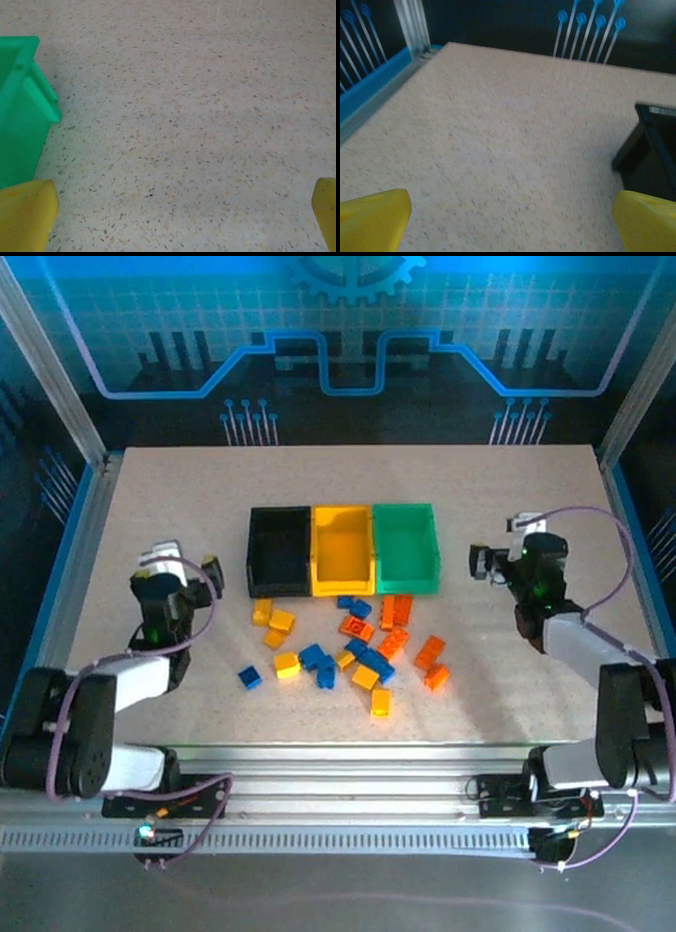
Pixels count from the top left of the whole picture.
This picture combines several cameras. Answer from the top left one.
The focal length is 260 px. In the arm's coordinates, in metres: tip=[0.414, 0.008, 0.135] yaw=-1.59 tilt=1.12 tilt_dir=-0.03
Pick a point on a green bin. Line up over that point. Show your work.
Green bin: pixel (1, 113)
Spot straight below the gripper: (180, 246)
Offset right in the image ≈ -0.118 m
Offset up in the image ≈ 0.065 m
Image right, in the arm's axes = (cos(yaw), sin(yaw)) = (cos(-1.59), sin(-1.59)) = (-0.019, -1.000)
Image up, in the arm's axes = (-sin(yaw), cos(yaw)) = (1.000, -0.019)
Move = offset right * image right + offset up * image up = -0.118 * (-0.019, -1.000) + 0.065 * (1.000, -0.019) = (0.067, 0.117) m
Target = tip + move = (0.414, 0.008) + (0.067, 0.117) = (0.481, 0.125) m
Length of the move = sqrt(0.067^2 + 0.117^2) = 0.135 m
Lined up to begin with (within 0.02 m)? 0.135 >= 0.02, so no
